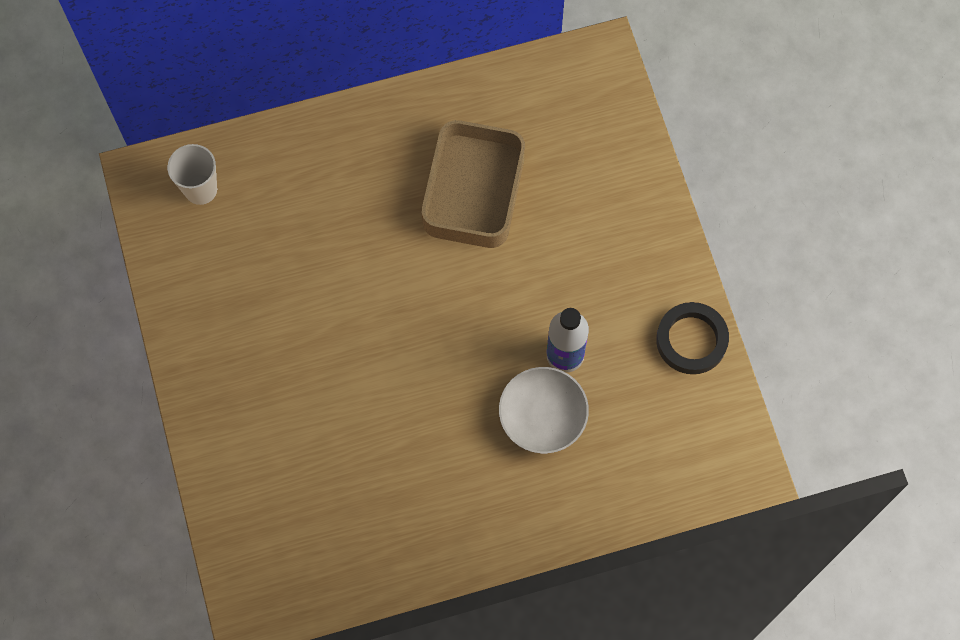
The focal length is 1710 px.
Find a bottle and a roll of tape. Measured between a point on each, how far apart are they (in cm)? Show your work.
Bottle: pixel (567, 340), depth ≈ 250.8 cm
Roll of tape: pixel (710, 320), depth ≈ 264.0 cm
Difference across the image ≈ 23.0 cm
Depth difference = 264.0 - 250.8 = 13.2 cm
Distance = √(difference across the image² + depth difference²) = √(23.0² + 13.2²) = 26.5 cm
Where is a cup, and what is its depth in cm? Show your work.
Position in the image: (194, 173)
Opposite edges: (192, 144), (192, 202)
Apparent span = 202 - 144 = 58 px
Actual span ≈ 9.1 cm
Depth = focal length · actual span / apparent span = 1710 · 9.1 / 58 = 268.3 cm
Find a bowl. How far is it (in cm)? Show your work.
Position in the image: (543, 410)
Opposite edges: (499, 410), (588, 410)
Apparent span = 588 - 499 = 89 px
Actual span ≈ 13.5 cm
Depth = focal length · actual span / apparent span = 1710 · 13.5 / 89 = 259.4 cm
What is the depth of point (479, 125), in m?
2.719
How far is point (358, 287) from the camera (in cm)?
268.2
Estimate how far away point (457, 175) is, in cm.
274.0
